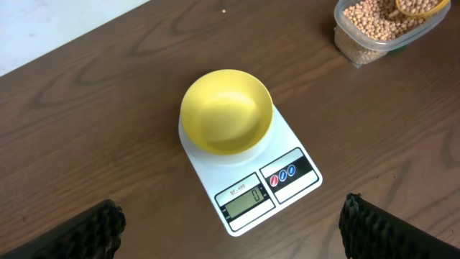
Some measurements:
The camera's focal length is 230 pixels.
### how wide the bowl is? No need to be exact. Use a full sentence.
The width of the bowl is 12 centimeters.

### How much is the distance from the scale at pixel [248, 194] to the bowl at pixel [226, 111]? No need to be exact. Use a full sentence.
Measured point to point, the scale and the bowl are 12 centimeters apart.

